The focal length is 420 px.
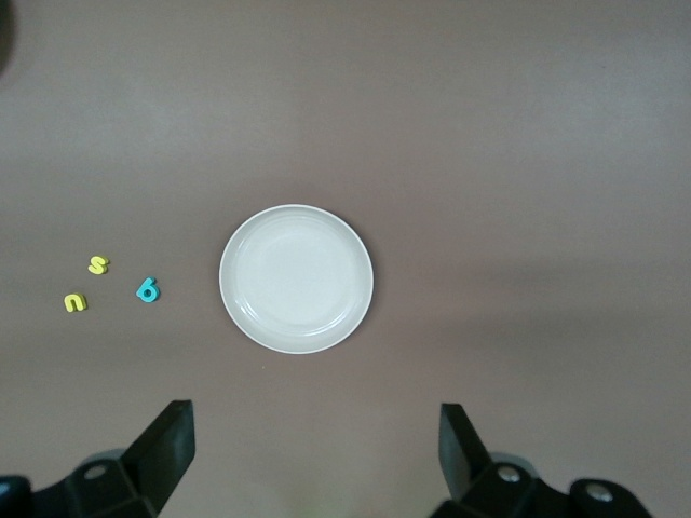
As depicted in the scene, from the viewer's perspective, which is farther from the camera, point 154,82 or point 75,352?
point 75,352

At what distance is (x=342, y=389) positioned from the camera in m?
0.595

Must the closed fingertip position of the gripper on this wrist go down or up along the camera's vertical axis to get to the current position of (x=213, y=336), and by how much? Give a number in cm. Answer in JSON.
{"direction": "down", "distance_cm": 4.6}

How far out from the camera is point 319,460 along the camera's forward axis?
61.9 cm

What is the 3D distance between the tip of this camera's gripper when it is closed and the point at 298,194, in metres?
0.407

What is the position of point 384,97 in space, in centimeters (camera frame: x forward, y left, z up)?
(51.5, -4.5, 20.2)

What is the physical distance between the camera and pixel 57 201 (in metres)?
0.546

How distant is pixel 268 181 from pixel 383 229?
161mm

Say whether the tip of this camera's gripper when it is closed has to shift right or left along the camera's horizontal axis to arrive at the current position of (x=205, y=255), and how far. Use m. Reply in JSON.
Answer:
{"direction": "left", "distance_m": 0.180}

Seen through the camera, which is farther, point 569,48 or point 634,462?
point 634,462

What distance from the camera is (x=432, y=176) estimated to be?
533 millimetres

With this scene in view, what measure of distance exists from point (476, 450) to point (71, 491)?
0.339 feet

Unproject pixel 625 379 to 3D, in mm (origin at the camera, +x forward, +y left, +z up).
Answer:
(585, -392, -168)

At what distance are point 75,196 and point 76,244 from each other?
0.064 m

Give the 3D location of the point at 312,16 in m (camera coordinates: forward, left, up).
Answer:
(0.498, 0.043, 0.293)

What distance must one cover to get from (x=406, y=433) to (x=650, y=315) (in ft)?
1.232

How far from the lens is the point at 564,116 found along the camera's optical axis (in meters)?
0.516

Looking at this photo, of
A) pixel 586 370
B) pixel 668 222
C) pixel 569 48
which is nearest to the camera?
pixel 569 48

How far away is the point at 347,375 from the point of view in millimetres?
590

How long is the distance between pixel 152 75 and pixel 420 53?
0.331m

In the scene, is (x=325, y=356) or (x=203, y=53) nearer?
(x=203, y=53)

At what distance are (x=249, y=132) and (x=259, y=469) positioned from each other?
0.487 m

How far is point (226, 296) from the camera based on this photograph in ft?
1.782

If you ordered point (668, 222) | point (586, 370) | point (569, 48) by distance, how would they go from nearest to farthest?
point (569, 48) → point (668, 222) → point (586, 370)

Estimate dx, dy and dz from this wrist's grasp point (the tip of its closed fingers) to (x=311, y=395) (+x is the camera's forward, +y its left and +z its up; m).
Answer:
(0.434, 0.042, -0.133)

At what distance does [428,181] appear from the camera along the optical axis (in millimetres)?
535

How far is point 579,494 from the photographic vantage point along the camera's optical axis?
0.096 m
